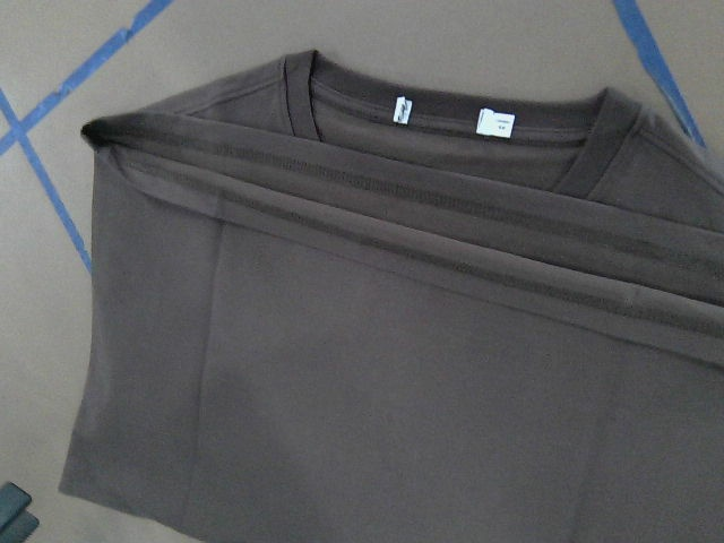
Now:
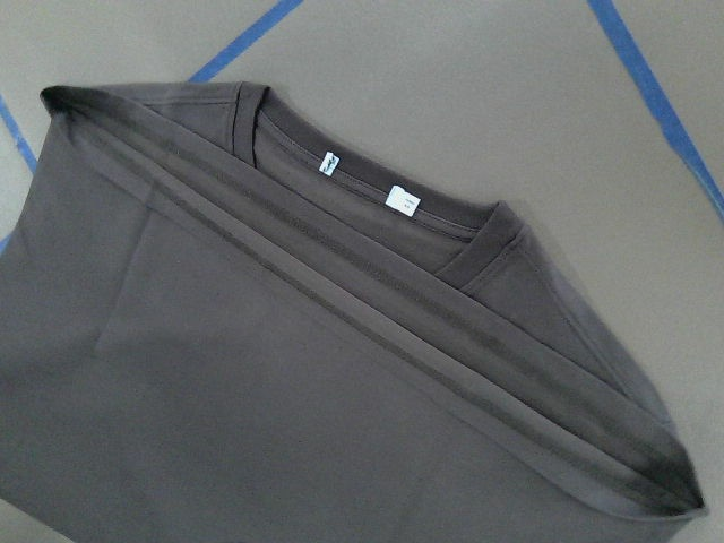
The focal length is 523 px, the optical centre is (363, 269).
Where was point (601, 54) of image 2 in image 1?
out of view
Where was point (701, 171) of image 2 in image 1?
[676, 98]
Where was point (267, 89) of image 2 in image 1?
moved
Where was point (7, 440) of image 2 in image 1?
out of view
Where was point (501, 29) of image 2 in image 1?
out of view
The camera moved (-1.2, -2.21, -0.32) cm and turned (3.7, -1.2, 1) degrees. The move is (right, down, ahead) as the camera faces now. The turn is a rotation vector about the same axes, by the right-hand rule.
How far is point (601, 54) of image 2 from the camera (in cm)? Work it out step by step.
Same point in image 1: out of view, so can't triangulate
Estimated depth: about 27.9 cm
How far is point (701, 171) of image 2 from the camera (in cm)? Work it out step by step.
Same point in image 1: (676, 98)
Lens distortion: small
Without the rotation = (676, 98) rotated by (-3.7, 1.2, -1) degrees = (682, 127)
Disparity in y = 127 - 171 = -44 px
Pixels from centre = 127 - 269 = -142 px
Depth = (focal length * move down - pixels from centre * move ahead) / disparity = (523 * (-2.21) - (-142) * (-0.32)) / (-44) = (-1155.83 - 45.44) / (-44) = -1201.27 / (-44) = 27.3 cm
